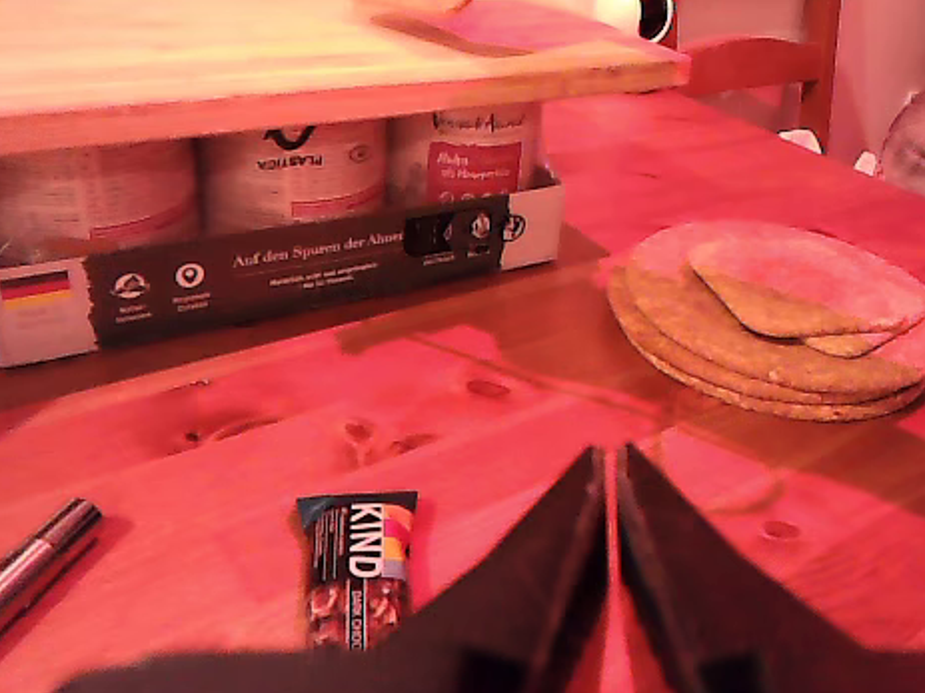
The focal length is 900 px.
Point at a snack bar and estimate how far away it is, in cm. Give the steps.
Pixel: (358, 566)
Opposite edges: (307, 573), (408, 569)
Size in pixels = √((408 − 307)² + (573 − 569)²) = 101 px
True size ≈ 3.6 cm
Depth = focal length × true size ÷ size in pixels = 900 × 3.6 ÷ 101 = 32.1 cm
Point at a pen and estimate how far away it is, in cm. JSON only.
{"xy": [8, 586], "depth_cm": 30.0}
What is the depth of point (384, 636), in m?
0.302
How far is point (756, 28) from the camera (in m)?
1.204
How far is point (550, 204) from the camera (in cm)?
56.4
